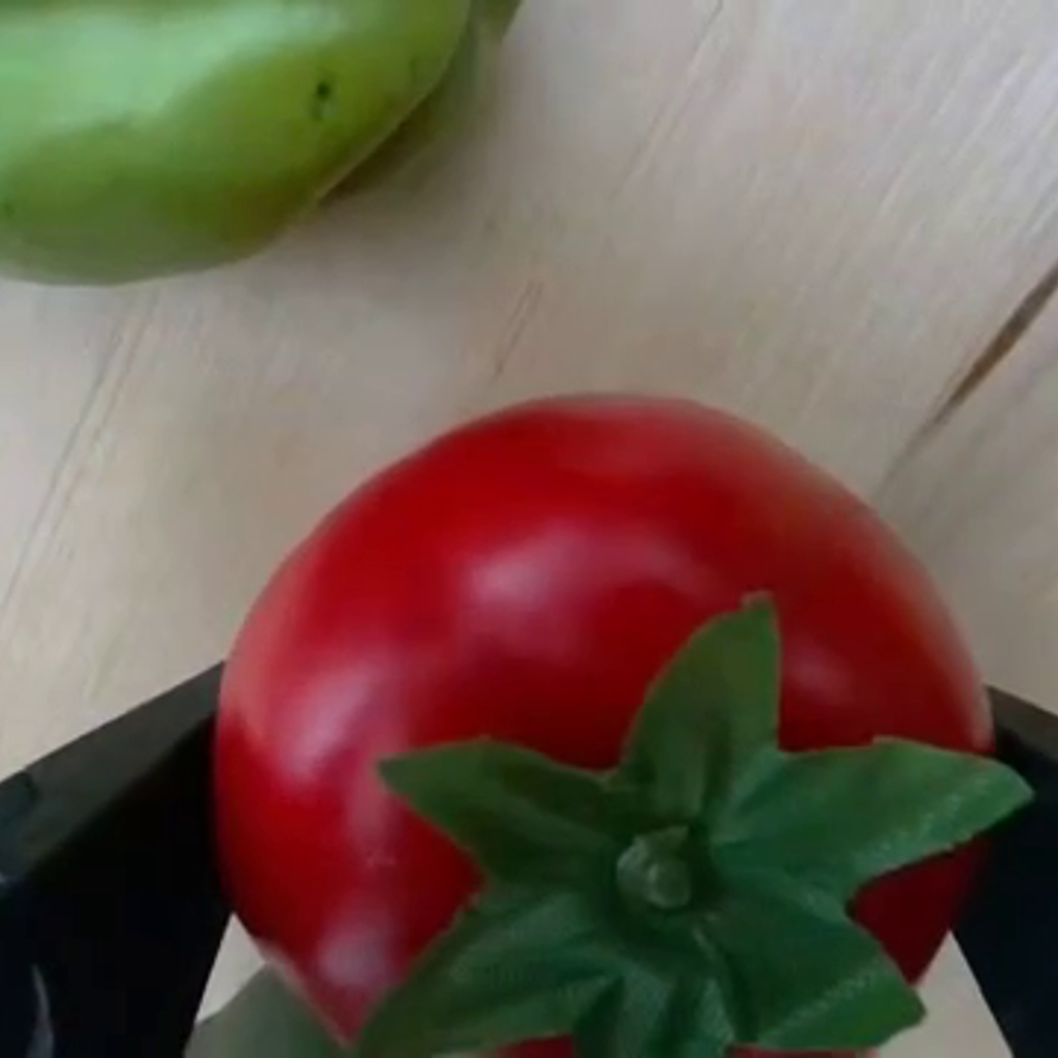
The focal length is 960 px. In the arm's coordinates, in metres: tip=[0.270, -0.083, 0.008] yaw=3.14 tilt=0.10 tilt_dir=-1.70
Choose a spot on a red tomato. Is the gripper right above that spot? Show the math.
Red tomato: at (477, 612)
Going straight down, the gripper lands at: (552, 705)
Offset right in the picture ~ -0.010 m
Offset up in the picture ~ 0.023 m
Picture right, in the arm's axes = (cos(yaw), sin(yaw)) = (cos(3.14), sin(3.14)) = (-1.000, 0.002)
Picture up, in the arm's axes = (-sin(yaw), cos(yaw)) = (-0.002, -1.000)
Move = offset right * picture right + offset up * picture up = -0.010 * (-1.000, 0.002) + 0.023 * (-0.002, -1.000) = (0.010, -0.023) m
Goal = tip + move = (0.270, -0.083) + (0.010, -0.023) = (0.280, -0.106) m
Length of the move = sqrt(0.010**2 + (-0.023)**2) = 0.025 m
Lined up (within 0.02 m)? 0.025 >= 0.02, so no
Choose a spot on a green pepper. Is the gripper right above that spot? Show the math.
Green pepper: at (92, 142)
Going straight down, the gripper lands at: (552, 705)
Offset right in the picture ~ -0.036 m
Offset up in the picture ~ 0.057 m
Picture right, in the arm's axes = (cos(yaw), sin(yaw)) = (cos(3.14), sin(3.14)) = (-1.000, 0.002)
Picture up, in the arm's axes = (-sin(yaw), cos(yaw)) = (-0.002, -1.000)
Move = offset right * picture right + offset up * picture up = -0.036 * (-1.000, 0.002) + 0.057 * (-0.002, -1.000) = (0.036, -0.057) m
Goal = tip + move = (0.270, -0.083) + (0.036, -0.057) = (0.306, -0.140) m
Length of the move = sqrt(0.036**2 + (-0.057)**2) = 0.067 m
Lined up (within 0.02 m)? 0.067 >= 0.02, so no
